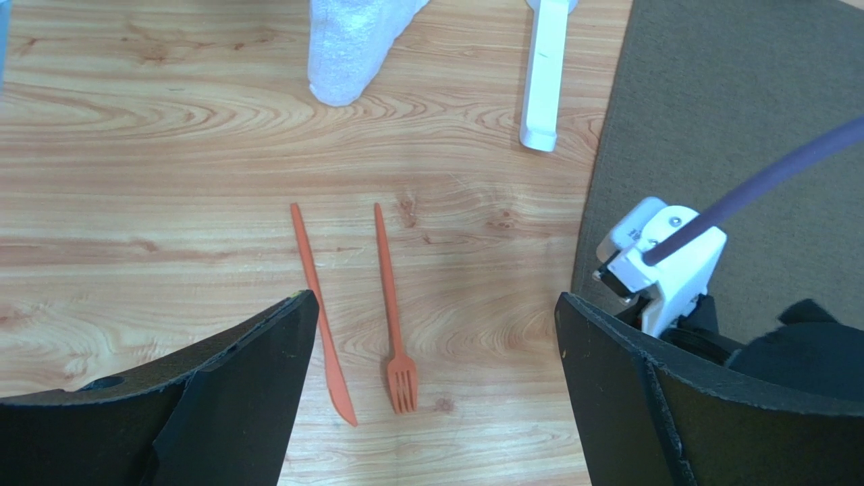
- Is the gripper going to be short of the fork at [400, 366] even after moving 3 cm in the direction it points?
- yes
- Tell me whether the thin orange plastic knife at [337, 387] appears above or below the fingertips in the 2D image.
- The thin orange plastic knife at [337, 387] appears below the fingertips in the 2D image.
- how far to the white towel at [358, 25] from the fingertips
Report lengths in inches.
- 8.1 in from the fingertips.
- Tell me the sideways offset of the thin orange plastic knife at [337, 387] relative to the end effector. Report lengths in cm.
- Just about 8.1 cm to the left.
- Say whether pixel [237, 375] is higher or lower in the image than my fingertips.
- Pixel [237, 375] is lower in the image.
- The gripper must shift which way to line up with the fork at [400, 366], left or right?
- I'm going with left.
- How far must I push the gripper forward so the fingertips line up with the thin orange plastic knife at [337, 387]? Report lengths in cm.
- About 5.8 cm along the axis.
